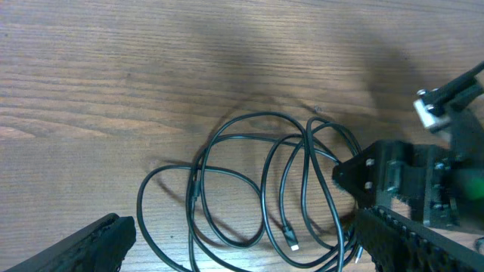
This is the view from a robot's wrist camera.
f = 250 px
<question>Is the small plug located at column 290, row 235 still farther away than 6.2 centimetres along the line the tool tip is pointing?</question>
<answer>yes</answer>
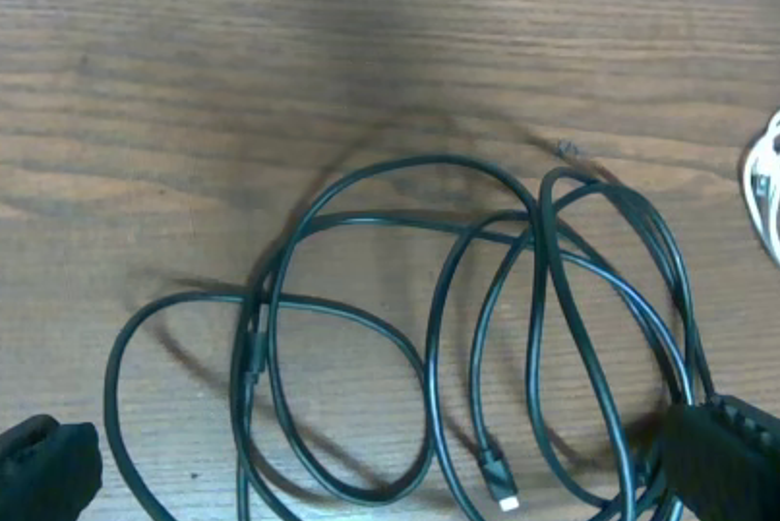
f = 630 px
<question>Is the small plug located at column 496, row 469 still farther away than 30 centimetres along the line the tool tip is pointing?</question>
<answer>no</answer>
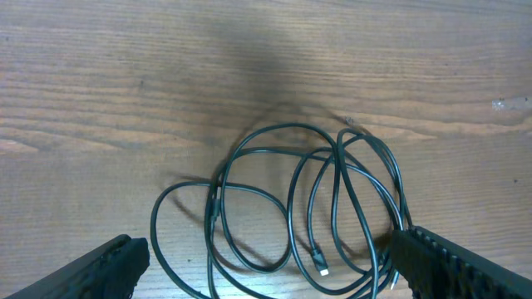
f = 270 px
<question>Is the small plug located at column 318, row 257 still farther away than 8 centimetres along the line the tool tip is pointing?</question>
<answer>yes</answer>
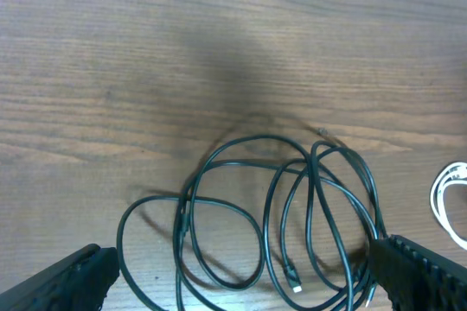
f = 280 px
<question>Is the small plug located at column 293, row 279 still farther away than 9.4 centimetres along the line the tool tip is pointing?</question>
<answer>yes</answer>
